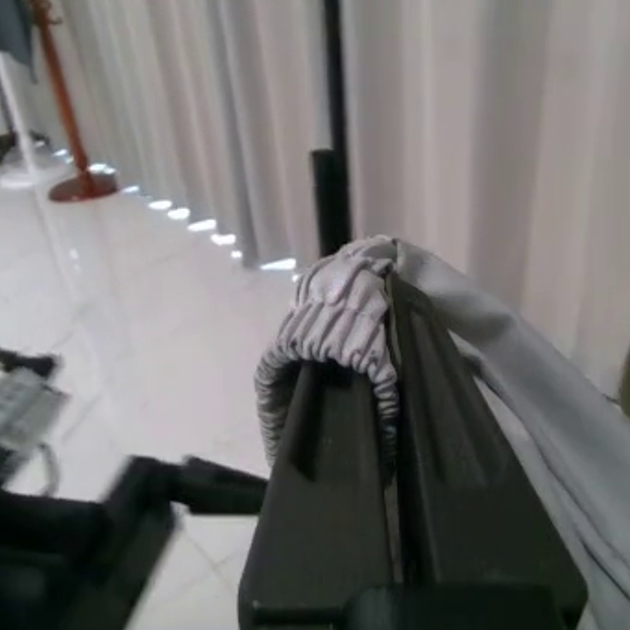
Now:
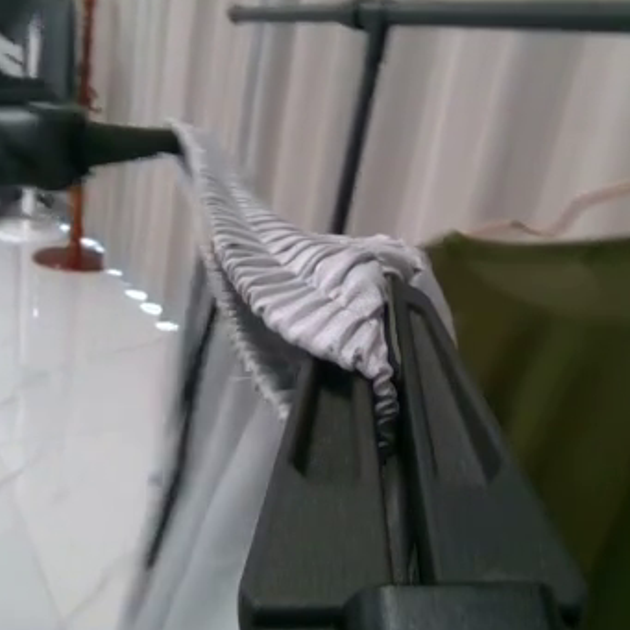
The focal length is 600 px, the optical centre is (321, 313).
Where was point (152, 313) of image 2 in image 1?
[181, 217]
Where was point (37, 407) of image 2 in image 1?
[97, 335]
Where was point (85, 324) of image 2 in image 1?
[119, 246]
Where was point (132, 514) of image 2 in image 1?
[213, 410]
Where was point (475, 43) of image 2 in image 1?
out of view
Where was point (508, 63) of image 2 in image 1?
out of view
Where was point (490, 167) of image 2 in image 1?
out of view
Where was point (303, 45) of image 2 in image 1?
out of view
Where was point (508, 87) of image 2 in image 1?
out of view
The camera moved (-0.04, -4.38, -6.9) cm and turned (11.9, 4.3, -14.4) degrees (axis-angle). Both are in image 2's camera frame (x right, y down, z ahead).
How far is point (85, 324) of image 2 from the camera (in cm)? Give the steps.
In image 1: (119, 246)
Lens distortion: small
Without the rotation = (119, 246) rotated by (-11.9, -4.3, 14.4) degrees = (78, 315)
Shift in y = 315 - 324 = -9 px, too small to triangulate
Depth ~ 242.1 cm
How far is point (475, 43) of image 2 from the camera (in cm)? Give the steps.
In image 1: out of view, so can't triangulate
Depth ~ 134.4 cm
